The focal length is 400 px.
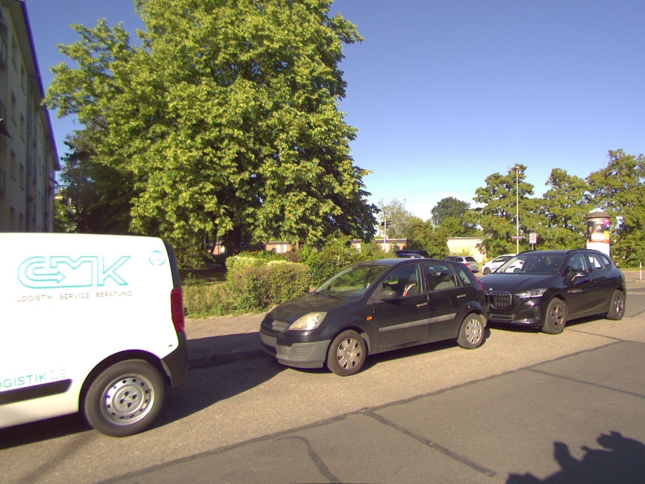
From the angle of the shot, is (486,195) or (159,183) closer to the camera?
(159,183)

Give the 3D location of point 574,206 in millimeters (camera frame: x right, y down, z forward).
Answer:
(22097, -2992, 33978)

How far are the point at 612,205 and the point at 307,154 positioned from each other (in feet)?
102

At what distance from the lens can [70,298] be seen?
10.8 feet

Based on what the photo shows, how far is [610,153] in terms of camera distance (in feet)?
109

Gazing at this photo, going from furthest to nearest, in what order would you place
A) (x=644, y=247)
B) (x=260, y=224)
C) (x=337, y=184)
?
(x=644, y=247) → (x=337, y=184) → (x=260, y=224)

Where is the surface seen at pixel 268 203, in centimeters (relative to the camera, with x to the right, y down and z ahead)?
(-199, -137, 1477)

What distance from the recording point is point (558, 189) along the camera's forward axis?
34.8 metres

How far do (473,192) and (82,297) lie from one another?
38494 mm

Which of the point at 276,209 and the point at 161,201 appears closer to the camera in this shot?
the point at 161,201

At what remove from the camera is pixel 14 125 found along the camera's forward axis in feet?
69.8

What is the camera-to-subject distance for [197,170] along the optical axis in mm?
14214

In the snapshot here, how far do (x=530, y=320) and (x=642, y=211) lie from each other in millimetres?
34334

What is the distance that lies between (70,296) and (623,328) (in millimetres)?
8437

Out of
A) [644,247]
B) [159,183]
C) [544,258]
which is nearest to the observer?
[544,258]

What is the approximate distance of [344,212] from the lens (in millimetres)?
18641

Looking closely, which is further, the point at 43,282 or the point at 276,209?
the point at 276,209

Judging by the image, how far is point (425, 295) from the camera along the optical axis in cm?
584

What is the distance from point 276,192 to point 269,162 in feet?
4.01

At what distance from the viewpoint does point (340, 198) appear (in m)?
18.4

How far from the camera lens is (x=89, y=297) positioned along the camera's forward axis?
336 centimetres

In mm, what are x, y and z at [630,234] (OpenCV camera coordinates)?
(25734, -594, 32173)

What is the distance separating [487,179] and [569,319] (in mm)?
32902
